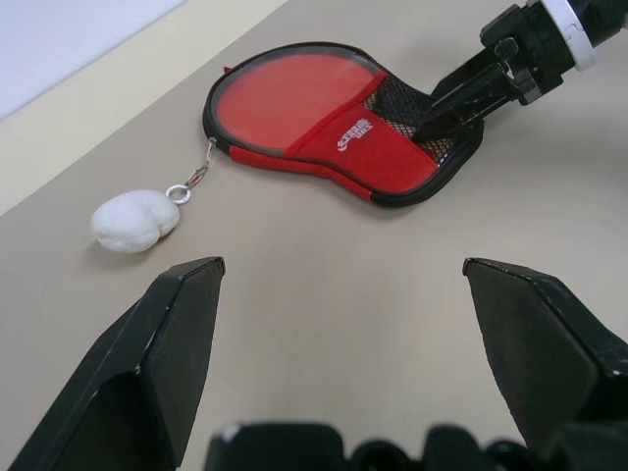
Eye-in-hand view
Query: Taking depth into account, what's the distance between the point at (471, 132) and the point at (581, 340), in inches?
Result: That's roughly 10.9 in.
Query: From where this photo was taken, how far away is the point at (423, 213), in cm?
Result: It's roughly 28.8 cm from the lens.
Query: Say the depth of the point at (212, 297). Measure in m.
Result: Around 0.096 m.
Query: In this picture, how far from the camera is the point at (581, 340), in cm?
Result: The point at (581, 340) sits about 6.2 cm away.
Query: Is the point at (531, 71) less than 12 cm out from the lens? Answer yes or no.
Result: no
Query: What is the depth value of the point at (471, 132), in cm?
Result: I'd estimate 30.6 cm.
